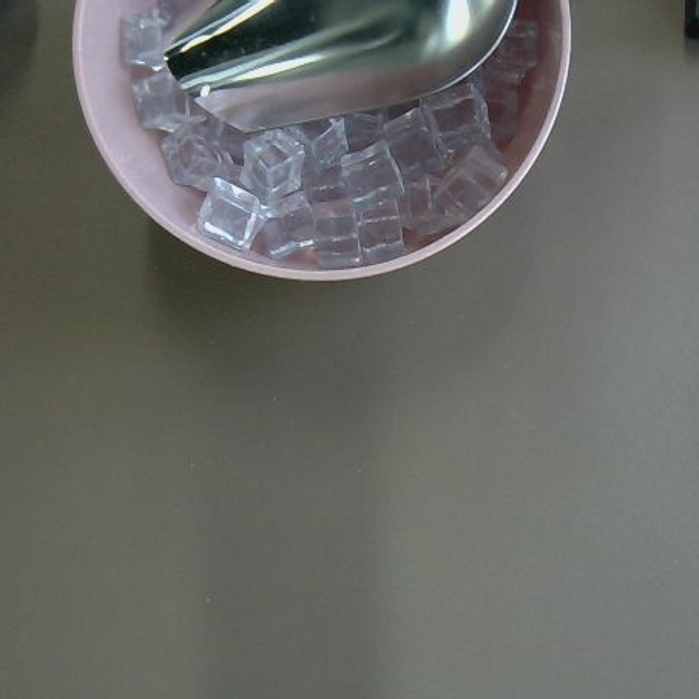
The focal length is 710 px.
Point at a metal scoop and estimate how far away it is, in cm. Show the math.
Position in the image: (264, 62)
Edges: (168, 65), (477, 65)
Size in the image = 477 - 168 = 309 px
Real size: about 12.7 cm
Depth = focal length * real size / size in the image = 710 * 12.7 / 309 = 29.2 cm
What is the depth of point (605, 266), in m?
0.371
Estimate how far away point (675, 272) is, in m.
0.370
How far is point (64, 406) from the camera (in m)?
0.370
